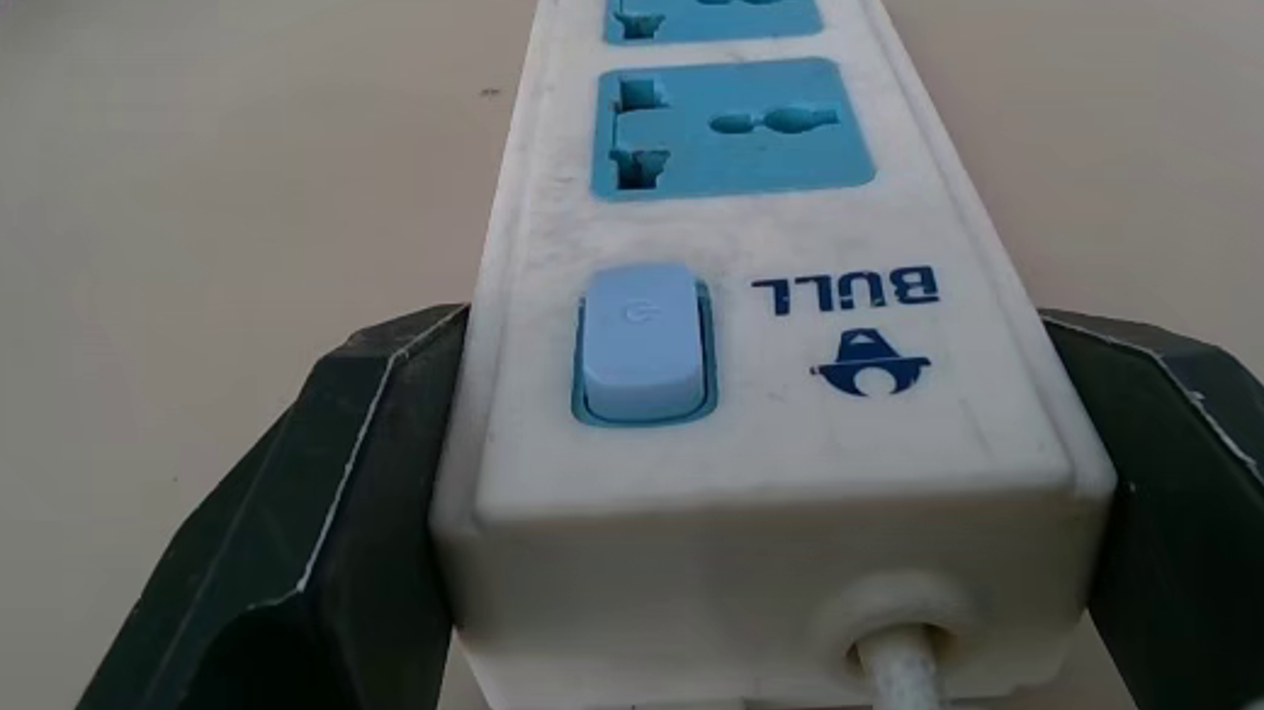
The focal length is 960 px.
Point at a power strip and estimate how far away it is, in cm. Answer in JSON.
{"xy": [769, 417], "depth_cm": 7.8}
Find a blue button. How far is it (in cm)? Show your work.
Position in the image: (640, 351)
Edge pixels: (582, 342), (701, 342)
Size in pixels = 701 - 582 = 119 px
True size ≈ 1.0 cm
Distance = focal length × true size / size in pixels = 960 × 1.0 / 119 = 8.1 cm
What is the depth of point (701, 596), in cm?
7.8
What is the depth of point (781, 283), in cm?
9.2
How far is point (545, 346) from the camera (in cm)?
8.7
